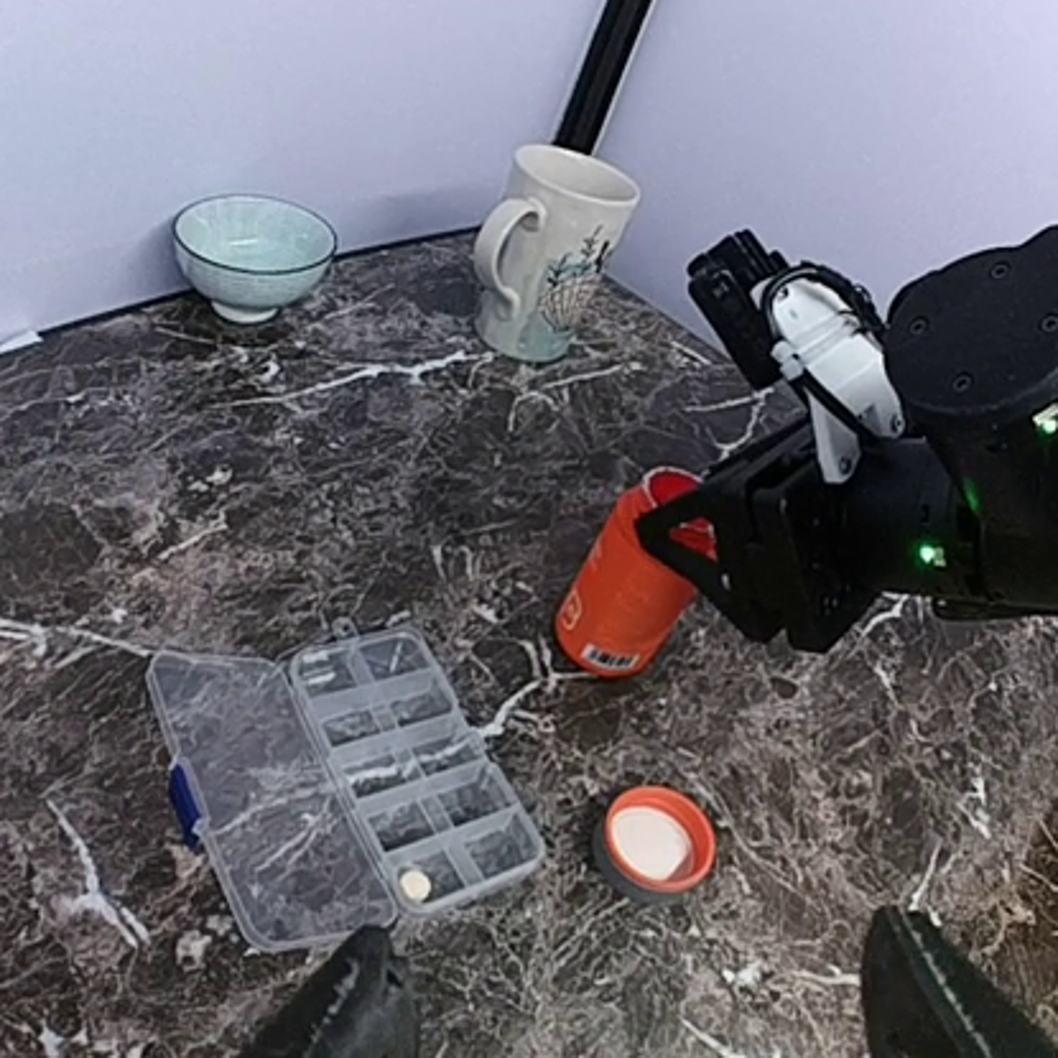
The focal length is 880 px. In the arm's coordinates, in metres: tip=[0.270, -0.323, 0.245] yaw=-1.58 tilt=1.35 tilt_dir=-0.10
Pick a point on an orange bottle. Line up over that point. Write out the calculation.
Orange bottle: at (625, 600)
Going straight down, the gripper lands: below the picture
Gap right in the picture ≈ 0.060 m
Gap up in the picture ≈ 0.249 m
Picture right, in the arm's axes = (cos(yaw), sin(yaw)) = (cos(-1.58), sin(-1.58)) = (-0.009, -1.000)
Picture up, in the arm's axes = (-sin(yaw), cos(yaw)) = (1.000, -0.009)
Move = gap right × picture right + gap up × picture up = 0.060 × (-0.009, -1.000) + 0.249 × (1.000, -0.009) = (0.248, -0.062) m
Goal = tip + move = (0.270, -0.323) + (0.248, -0.062) = (0.518, -0.385) m
Distance to move = √(0.248² + (-0.062)²) = 0.256 m
Lined up already (within 0.02 m)? 0.256 ≥ 0.02, so no
